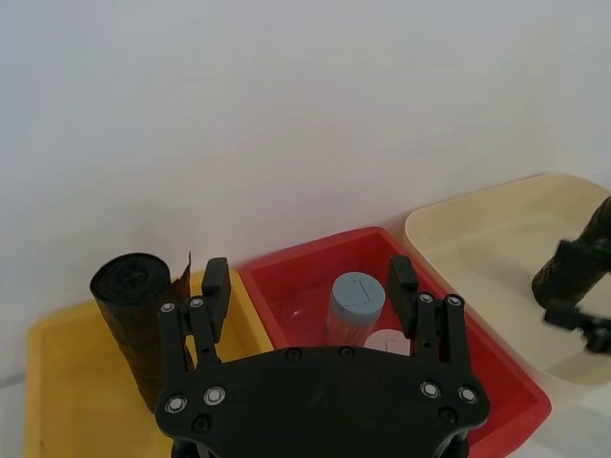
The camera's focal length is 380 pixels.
**Question:** So how far away from us is pixel x=378, y=245 in this picture? No need to be exact.
**Answer:** In camera coordinates, pixel x=378, y=245 has a depth of 44 cm.

**Question:** which of pixel x=521, y=356 and pixel x=42, y=120 does the camera see from farther away
**Answer:** Of pixel x=521, y=356 and pixel x=42, y=120, the one farther from the camera is pixel x=521, y=356.

**Question:** Which is closest to the camera between pixel x=453, y=106 and pixel x=187, y=241?
**Answer:** Of pixel x=187, y=241 and pixel x=453, y=106, the one nearer the lens is pixel x=187, y=241.

**Question:** dist pixel x=378, y=245 to pixel x=521, y=356? No need to be exact.
**Answer:** Pixel x=378, y=245 and pixel x=521, y=356 sit about 18 cm from each other.

**Question:** Using depth, how far is pixel x=311, y=290 from pixel x=356, y=207? No need to be exact.
**Answer:** The distance of pixel x=311, y=290 from pixel x=356, y=207 is about 11 cm.

**Question:** Tell me if pixel x=356, y=207 is nearer to the camera than 30 cm. Answer yes or no.
**Answer:** no

**Question:** Looking at this photo, what's the depth of pixel x=311, y=290? No need to be exact.
**Answer:** Pixel x=311, y=290 has a depth from the camera of 43 cm.

